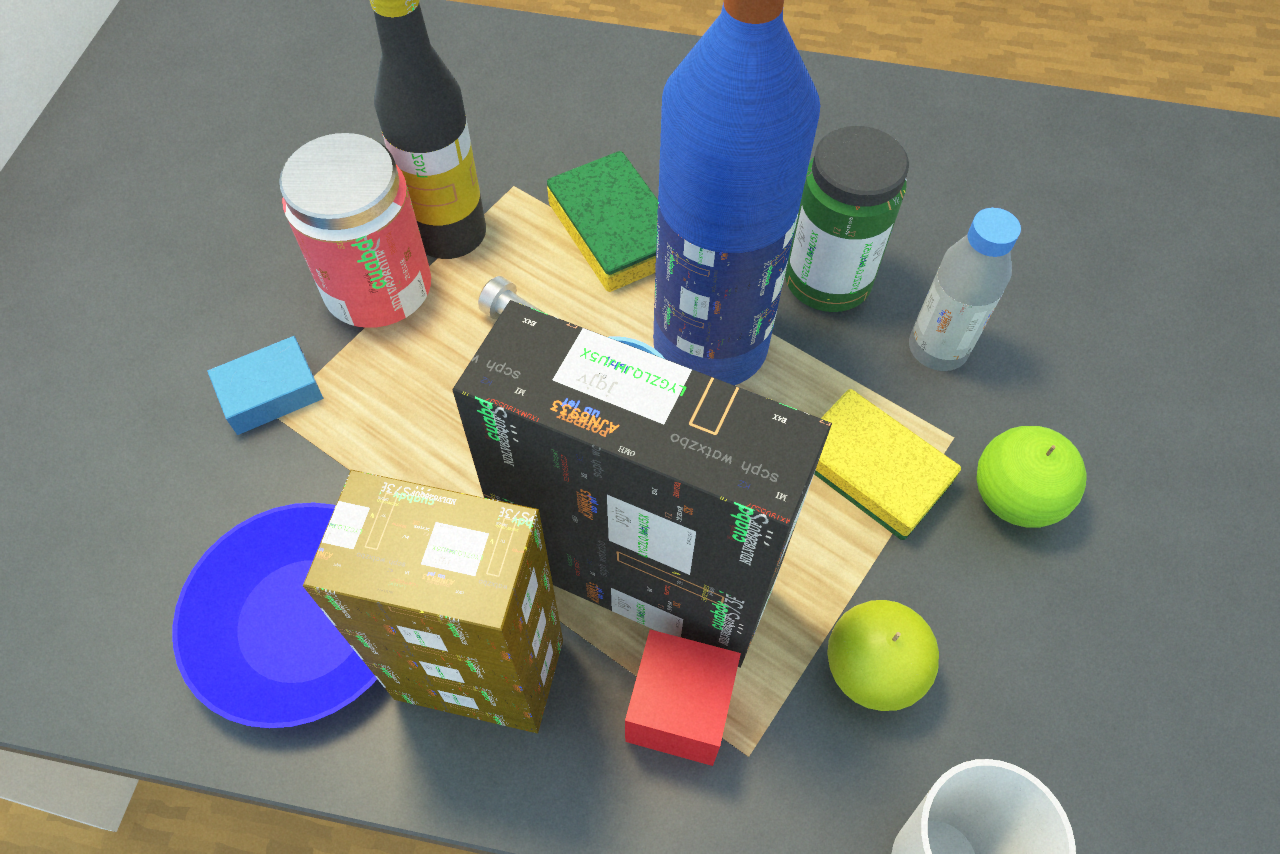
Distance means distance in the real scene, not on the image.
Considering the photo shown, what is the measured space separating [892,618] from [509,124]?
0.538m

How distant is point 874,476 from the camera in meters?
0.671

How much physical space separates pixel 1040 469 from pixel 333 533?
435 mm

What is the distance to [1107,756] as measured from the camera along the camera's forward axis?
1.990 feet

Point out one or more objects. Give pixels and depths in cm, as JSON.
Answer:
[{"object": "block", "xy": [264, 385], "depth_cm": 70.2}]

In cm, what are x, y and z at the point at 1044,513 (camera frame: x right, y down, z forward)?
(26.1, 5.6, 64.0)

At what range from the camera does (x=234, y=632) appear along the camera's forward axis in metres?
0.634

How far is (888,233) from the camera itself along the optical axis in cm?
70.2

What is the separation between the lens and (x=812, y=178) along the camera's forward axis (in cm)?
68.1

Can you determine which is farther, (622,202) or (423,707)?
(622,202)

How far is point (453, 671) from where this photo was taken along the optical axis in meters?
0.519

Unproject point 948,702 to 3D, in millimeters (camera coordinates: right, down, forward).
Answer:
(193, 173, 622)

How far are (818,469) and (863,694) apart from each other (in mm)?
165

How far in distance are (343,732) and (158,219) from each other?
0.460m

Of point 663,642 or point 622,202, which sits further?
point 622,202

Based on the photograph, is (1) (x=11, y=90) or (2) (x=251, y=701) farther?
(1) (x=11, y=90)

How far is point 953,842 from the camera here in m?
0.578

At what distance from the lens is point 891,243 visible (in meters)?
0.804
